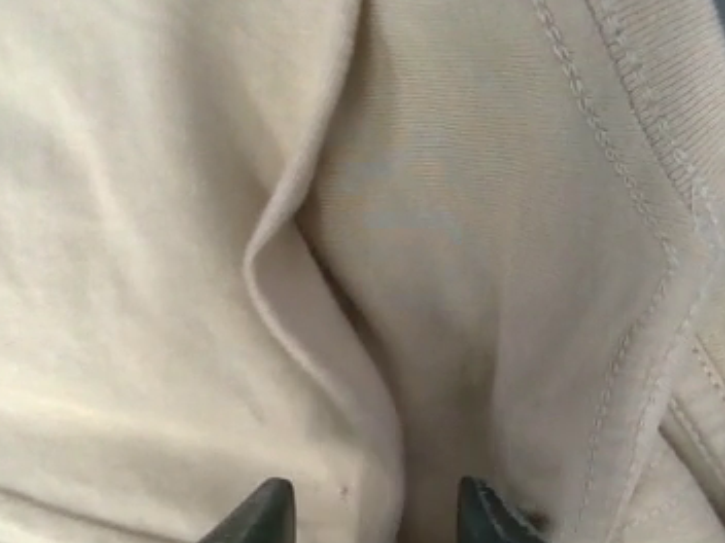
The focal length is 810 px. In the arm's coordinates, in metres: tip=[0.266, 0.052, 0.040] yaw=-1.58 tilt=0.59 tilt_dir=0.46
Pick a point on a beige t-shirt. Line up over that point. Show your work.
Beige t-shirt: at (155, 196)
Going straight down, the gripper lands at: (383, 480)
Offset right in the image ≈ -0.045 m
Offset up in the image ≈ 0.051 m
Image right, in the arm's axes = (cos(yaw), sin(yaw)) = (cos(-1.58), sin(-1.58)) = (-0.009, -1.000)
Image up, in the arm's axes = (-sin(yaw), cos(yaw)) = (1.000, -0.009)
Move = offset right * image right + offset up * image up = -0.045 * (-0.009, -1.000) + 0.051 * (1.000, -0.009) = (0.051, 0.045) m
Target = tip + move = (0.266, 0.052) + (0.051, 0.045) = (0.317, 0.097) m
Distance to move = sqrt(0.051^2 + 0.045^2) = 0.068 m
Lined up already (within 0.02 m)? 0.068 >= 0.02, so no
